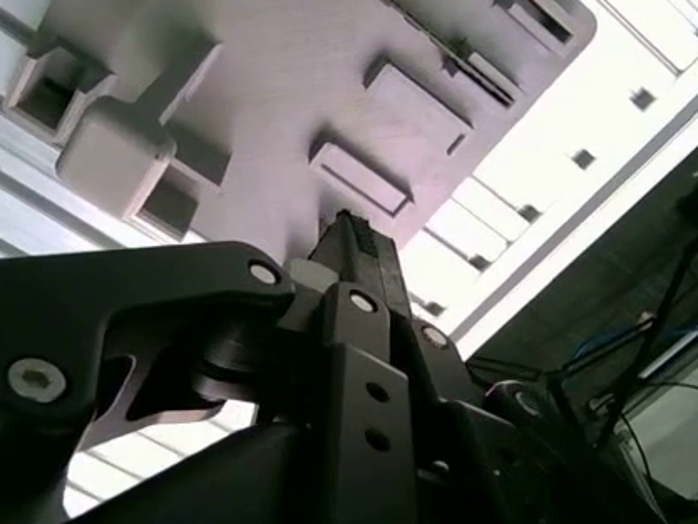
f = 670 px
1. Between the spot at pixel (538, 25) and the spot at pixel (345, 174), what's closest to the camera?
The spot at pixel (538, 25).
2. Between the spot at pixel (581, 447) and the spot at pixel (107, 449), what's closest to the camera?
The spot at pixel (581, 447).
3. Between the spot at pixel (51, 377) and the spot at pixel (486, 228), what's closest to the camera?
The spot at pixel (51, 377).
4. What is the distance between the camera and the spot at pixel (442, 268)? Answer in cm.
Approx. 39.5 cm.
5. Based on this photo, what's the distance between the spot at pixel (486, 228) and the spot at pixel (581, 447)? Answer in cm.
Approx. 27.4 cm.
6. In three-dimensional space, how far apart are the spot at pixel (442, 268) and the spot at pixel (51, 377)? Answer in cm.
Approx. 33.3 cm.
